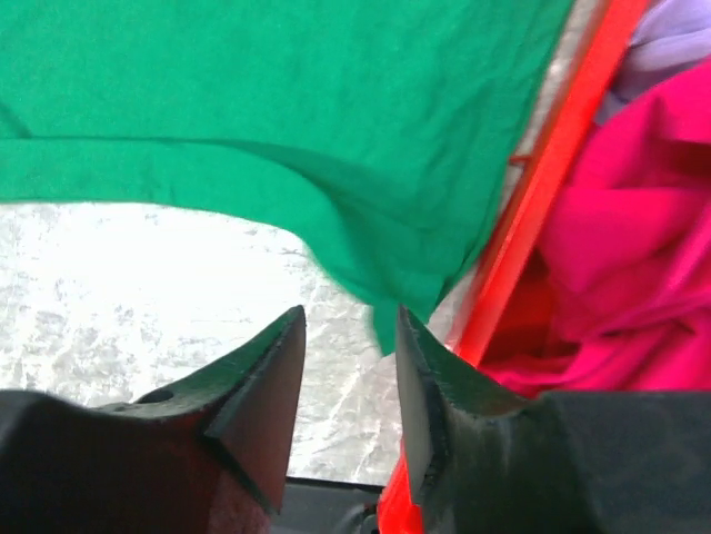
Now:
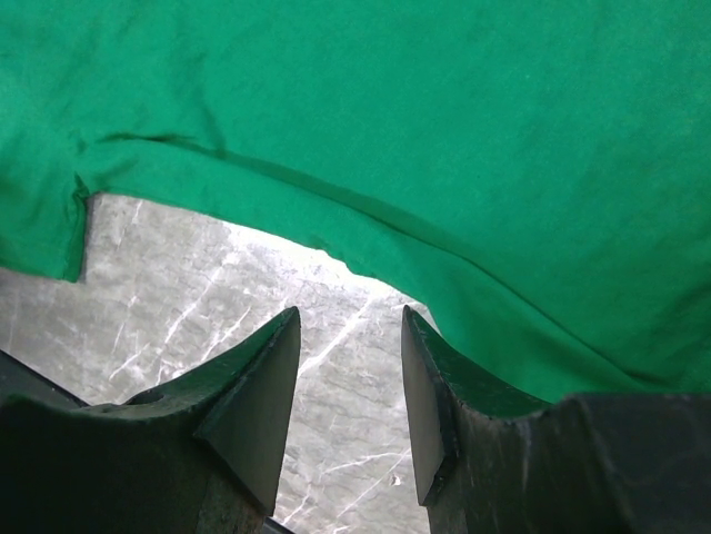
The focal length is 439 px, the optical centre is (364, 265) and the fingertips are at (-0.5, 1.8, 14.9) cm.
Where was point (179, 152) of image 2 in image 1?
out of view
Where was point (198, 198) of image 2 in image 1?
[14, 187]
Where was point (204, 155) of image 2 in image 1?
[10, 139]
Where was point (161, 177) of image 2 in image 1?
out of view
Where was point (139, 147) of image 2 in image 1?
out of view
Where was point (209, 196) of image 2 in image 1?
[26, 181]
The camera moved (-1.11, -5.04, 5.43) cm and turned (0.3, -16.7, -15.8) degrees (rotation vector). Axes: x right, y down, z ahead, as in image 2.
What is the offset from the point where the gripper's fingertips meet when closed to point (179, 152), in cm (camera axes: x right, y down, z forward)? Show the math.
Match in image 1: out of view, so can't triangulate
Depth by eye ≈ 25.0 cm
Right of the camera ≈ -10.7 cm
Down from the camera ≈ -6.4 cm
Offset = (right, down, depth) - fingertips = (-10.7, -6.4, 25.0) - (-0.5, 1.8, 14.9) = (-10.2, -8.2, 10.1) cm
Would the fingertips close on that exact spot? no
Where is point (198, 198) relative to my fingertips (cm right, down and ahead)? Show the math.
Match in image 1: (14, 187)
Lens distortion: small
Without the rotation = (14, 187) rotated by (-0.3, 16.7, 15.8) degrees = (214, 138)
Shift in y = 138 - 198 = -60 px
Pixels from centre = 138 - 265 = -127 px
Depth = (focal length * move down - pixels from centre * move ahead) / shift = (439 * (-5.04) - (-127) * 5.43) / (-60) = (-2212.56 - (-689.61)) / (-60) = -1522.95 / (-60) = 25.4 cm
Right of the camera = (x - centre x) * depth / focal length = (198 - 364) * 25.4 / 439 = -9.6 cm
Down from the camera = (y - centre y) * depth / focal length = (198 - 265) * 25.4 / 439 = -3.9 cm
Offset = (right, down, depth) - fingertips = (-9.6, -3.9, 25.4) - (-0.5, 1.8, 14.9) = (-9.1, -5.7, 10.5) cm
Would the fingertips close on that exact spot? no
